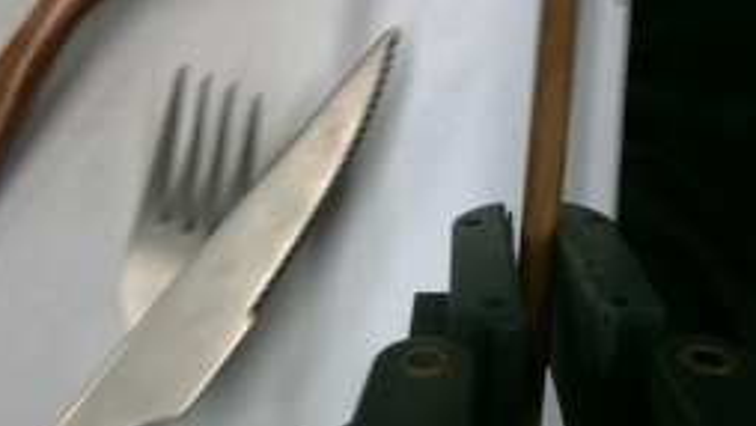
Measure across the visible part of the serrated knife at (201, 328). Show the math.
True size ≈ 1.9 cm
Edge pixels: (161, 294), (227, 350)
Size in the image = √((227 − 161)² + (350 − 294)²) = 87 px
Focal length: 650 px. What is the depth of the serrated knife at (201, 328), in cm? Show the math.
Depth = focal length × true size ÷ size in the image = 650 × 1.9 ÷ 87 = 14.2 cm
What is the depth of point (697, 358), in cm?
7.1
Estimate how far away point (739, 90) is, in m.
0.223
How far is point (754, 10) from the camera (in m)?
0.221
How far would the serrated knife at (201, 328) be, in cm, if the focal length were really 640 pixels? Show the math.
Depth = focal length × true size ÷ size in the image = 640 × 1.9 ÷ 87 = 14.0 cm
